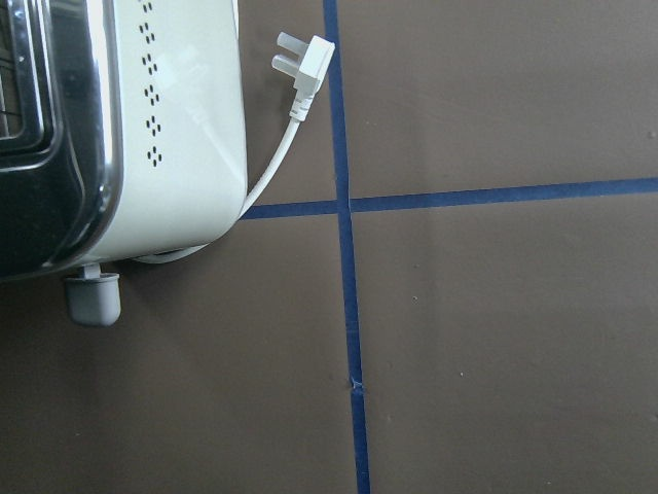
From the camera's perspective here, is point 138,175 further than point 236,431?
No

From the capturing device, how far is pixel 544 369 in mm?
335

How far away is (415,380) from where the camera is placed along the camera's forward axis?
350 mm

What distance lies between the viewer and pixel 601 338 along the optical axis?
1.075 ft

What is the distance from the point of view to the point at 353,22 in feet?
1.105

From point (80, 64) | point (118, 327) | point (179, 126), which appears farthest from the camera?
point (118, 327)

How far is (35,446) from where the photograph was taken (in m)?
0.405

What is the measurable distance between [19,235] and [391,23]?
268mm

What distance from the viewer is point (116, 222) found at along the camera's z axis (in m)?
0.193

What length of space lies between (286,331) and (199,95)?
0.182m

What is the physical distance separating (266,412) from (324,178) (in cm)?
18.4

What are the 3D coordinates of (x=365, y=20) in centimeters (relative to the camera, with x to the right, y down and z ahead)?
(2.5, -16.1, 33.5)

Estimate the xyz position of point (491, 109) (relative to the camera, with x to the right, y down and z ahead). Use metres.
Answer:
(0.111, -0.096, 0.327)

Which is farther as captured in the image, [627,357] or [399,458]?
[399,458]

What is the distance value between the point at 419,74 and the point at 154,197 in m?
0.208

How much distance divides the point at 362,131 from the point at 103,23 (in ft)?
0.645

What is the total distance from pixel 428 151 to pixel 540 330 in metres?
0.148

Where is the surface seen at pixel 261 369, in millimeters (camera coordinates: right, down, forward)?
(-52, 92, 368)

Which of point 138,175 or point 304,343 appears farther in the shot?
point 304,343

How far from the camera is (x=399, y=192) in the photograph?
34.1cm

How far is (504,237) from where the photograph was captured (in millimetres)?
332

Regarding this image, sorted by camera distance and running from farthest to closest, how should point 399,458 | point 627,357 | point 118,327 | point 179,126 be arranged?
point 118,327
point 399,458
point 627,357
point 179,126

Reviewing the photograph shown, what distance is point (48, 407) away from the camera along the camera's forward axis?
400 mm
